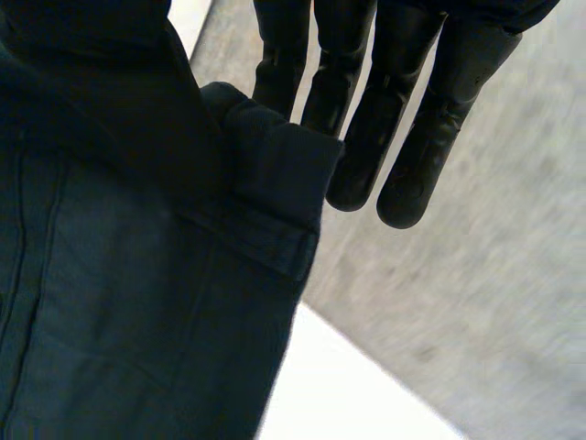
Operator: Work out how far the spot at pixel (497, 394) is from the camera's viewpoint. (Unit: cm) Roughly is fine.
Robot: 52
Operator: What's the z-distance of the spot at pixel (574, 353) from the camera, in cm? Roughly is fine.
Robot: 47
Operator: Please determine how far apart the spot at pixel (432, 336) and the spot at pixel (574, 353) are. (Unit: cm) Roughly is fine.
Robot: 18
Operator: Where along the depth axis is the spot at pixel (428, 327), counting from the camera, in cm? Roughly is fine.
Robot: 57
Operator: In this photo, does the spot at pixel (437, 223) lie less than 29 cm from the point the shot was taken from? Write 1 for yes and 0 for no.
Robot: 0
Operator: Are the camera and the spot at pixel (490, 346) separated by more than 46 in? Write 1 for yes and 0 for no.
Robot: 0
